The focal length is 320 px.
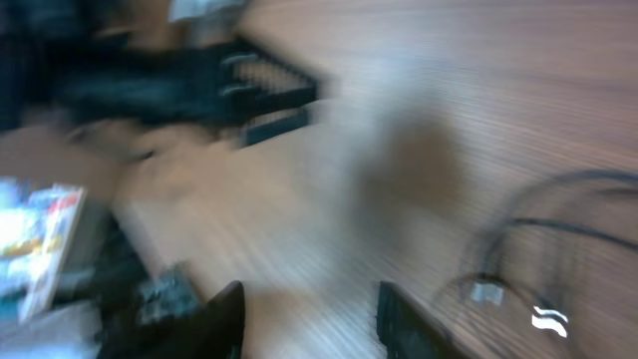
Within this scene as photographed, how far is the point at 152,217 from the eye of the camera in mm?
702

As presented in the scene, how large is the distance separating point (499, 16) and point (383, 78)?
11.8 centimetres

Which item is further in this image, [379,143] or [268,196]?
[268,196]

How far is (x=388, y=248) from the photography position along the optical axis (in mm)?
311

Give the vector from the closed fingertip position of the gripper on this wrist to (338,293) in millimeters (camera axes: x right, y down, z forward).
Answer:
(24, 86, 245)

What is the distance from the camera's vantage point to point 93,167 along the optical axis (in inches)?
30.74

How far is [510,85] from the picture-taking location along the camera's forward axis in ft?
0.868

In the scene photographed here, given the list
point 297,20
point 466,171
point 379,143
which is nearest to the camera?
point 466,171

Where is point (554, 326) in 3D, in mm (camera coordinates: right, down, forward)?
(162, 100, 217)

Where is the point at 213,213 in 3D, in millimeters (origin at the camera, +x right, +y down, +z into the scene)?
(-169, 59, 534)

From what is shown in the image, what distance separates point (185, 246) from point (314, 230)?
1.017 ft

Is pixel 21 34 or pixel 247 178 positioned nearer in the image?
pixel 21 34

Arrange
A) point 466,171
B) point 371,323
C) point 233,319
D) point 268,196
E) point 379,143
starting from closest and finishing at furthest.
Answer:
1. point 233,319
2. point 466,171
3. point 371,323
4. point 379,143
5. point 268,196

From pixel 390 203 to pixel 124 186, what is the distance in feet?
2.570

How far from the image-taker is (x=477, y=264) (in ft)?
0.841

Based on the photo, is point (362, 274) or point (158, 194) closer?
point (362, 274)

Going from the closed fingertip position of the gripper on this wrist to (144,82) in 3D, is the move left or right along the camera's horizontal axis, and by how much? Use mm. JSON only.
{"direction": "left", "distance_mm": 119}

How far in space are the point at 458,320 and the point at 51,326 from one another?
393 mm

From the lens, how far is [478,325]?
247 millimetres

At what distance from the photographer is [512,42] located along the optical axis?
0.270m

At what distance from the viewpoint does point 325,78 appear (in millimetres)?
415

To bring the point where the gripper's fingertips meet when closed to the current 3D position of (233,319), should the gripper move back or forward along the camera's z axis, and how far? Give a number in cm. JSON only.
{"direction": "back", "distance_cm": 2.2}

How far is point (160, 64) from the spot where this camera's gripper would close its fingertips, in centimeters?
20.7

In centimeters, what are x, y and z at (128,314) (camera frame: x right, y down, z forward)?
(-23.2, 16.8, 39.6)

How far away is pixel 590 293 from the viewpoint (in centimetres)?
20.8

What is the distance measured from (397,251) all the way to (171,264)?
0.466m

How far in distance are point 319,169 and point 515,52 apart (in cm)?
22.5
